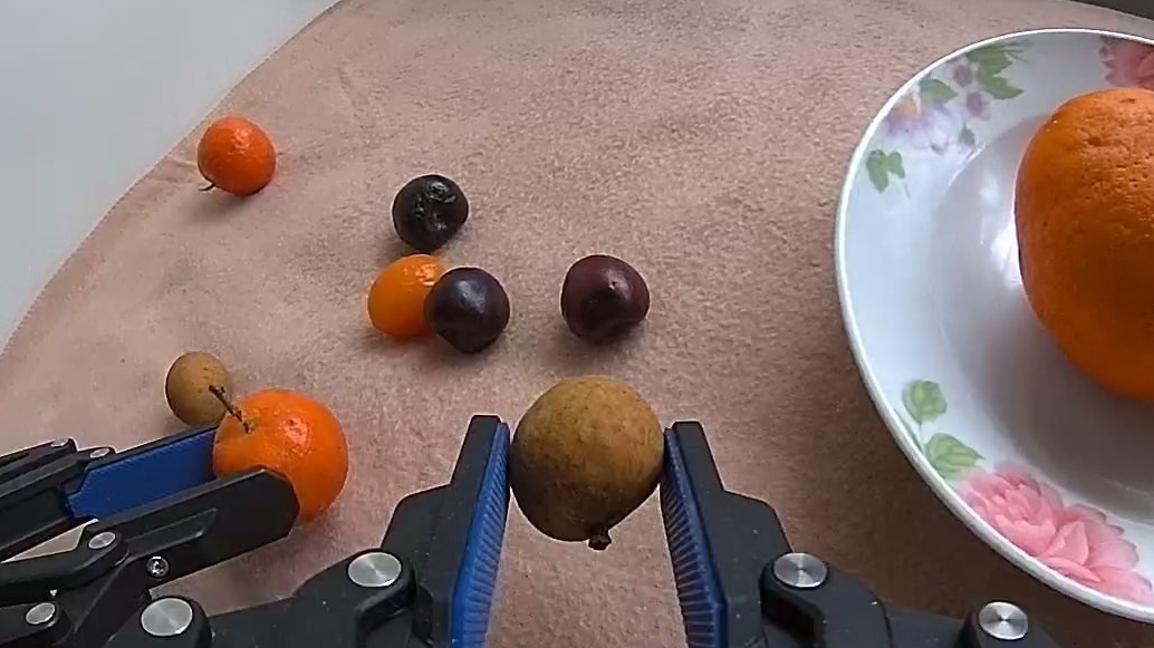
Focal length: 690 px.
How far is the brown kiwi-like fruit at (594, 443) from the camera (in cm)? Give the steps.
Actual size ≈ 2.8 cm
Endpoints: (530, 521), (637, 393)
Size in the image = √((637 - 530)² + (521 - 393)²) = 167 px
Depth = focal length × actual size / size in the image = 690 × 2.8 / 167 = 11.6 cm
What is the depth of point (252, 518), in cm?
13.9
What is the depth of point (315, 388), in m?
0.211
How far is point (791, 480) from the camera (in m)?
0.148
